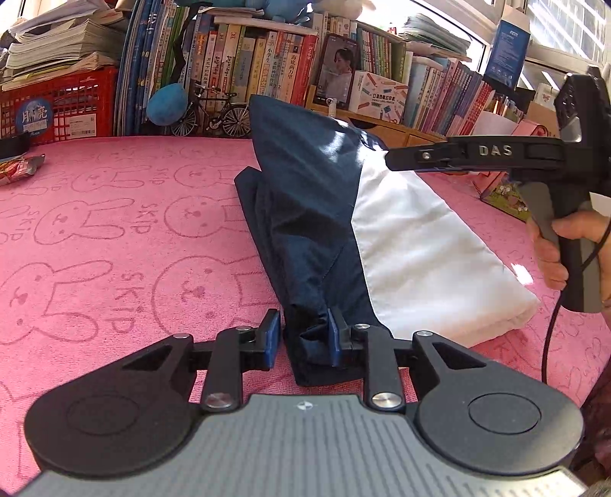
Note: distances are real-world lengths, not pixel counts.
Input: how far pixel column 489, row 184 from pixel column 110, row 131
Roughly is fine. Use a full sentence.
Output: Pixel column 110, row 131 lies at a distance from pixel column 489, row 184 of about 0.79 m.
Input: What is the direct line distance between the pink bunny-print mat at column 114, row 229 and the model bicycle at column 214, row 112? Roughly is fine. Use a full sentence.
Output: The real-world distance between the pink bunny-print mat at column 114, row 229 and the model bicycle at column 214, row 112 is approximately 0.36 m.
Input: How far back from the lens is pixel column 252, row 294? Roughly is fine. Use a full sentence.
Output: Pixel column 252, row 294 has a depth from the camera of 0.19 m.
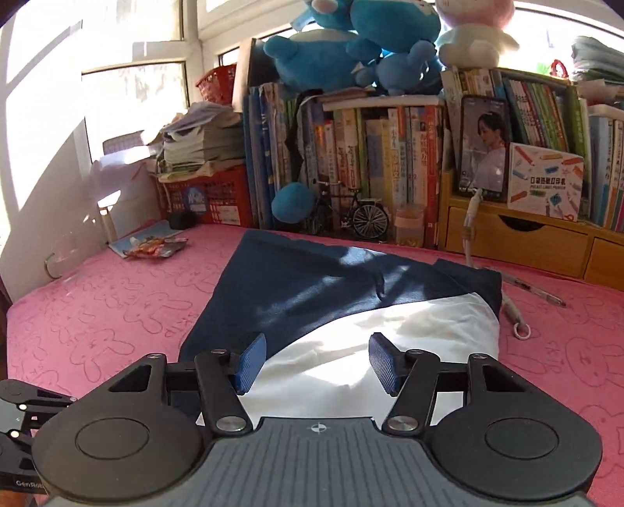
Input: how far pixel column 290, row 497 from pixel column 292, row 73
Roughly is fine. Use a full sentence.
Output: Pixel column 292, row 73 lies at a distance from pixel column 290, row 497 of about 0.55 m.
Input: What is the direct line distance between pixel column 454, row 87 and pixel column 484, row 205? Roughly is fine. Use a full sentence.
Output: The real-world distance between pixel column 454, row 87 and pixel column 484, row 205 is approximately 0.19 m.
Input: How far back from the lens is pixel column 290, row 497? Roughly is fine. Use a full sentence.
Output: Pixel column 290, row 497 has a depth from the camera of 0.04 m.
